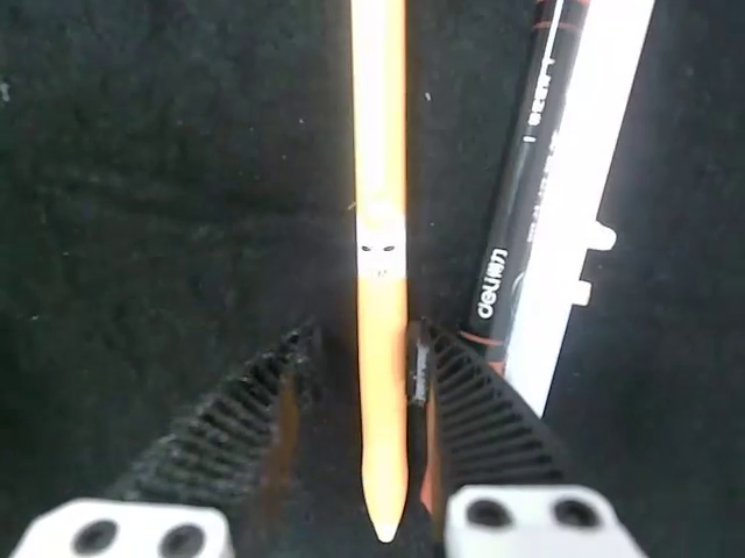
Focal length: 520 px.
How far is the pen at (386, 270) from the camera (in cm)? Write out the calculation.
Physical span ~ 1.2 cm
Opposite edges: (357, 270), (406, 270)
Span in the image = 406 - 357 = 49 px
Depth = focal length * physical span / span in the image = 520 * 1.2 / 49 = 12.7 cm
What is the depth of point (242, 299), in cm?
13.3
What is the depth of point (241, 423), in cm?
9.8
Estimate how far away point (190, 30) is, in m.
0.118
